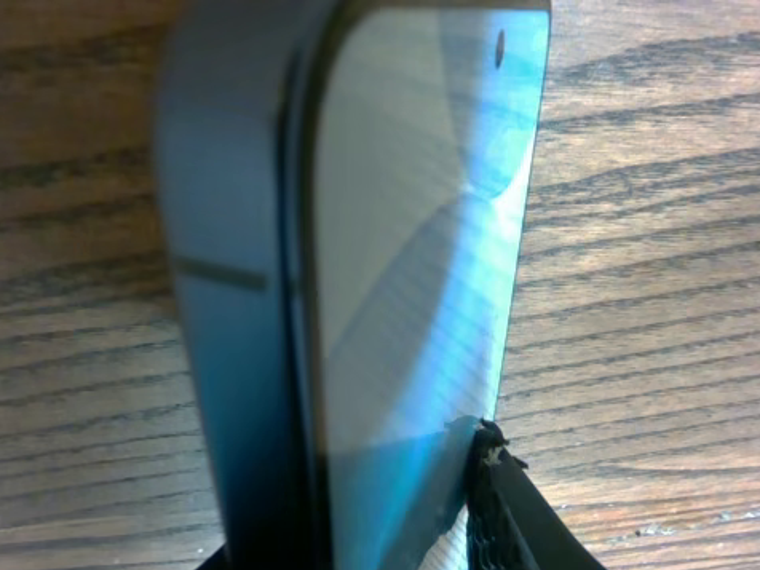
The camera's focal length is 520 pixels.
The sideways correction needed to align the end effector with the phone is 0.003 m to the left.
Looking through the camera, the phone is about 0.071 m away.
